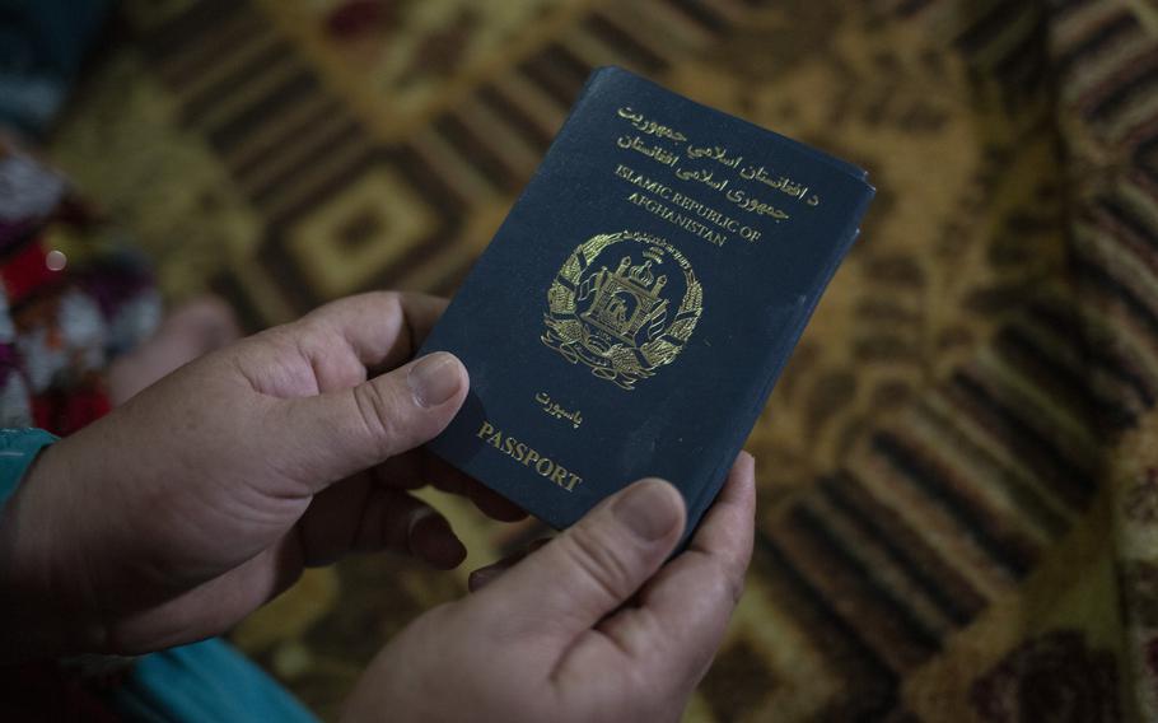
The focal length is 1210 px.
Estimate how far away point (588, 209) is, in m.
0.339
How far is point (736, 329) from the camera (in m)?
0.319
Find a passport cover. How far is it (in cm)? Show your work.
Position in the image: (641, 301)
Opposite edges: (500, 491), (764, 133)
Size in pixels = √((764 − 500)² + (491 − 133)²) = 445 px
True size ≈ 12.0 cm
Distance = focal length × true size / size in pixels = 1210 × 12.0 / 445 = 32.6 cm
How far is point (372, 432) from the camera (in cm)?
31.5
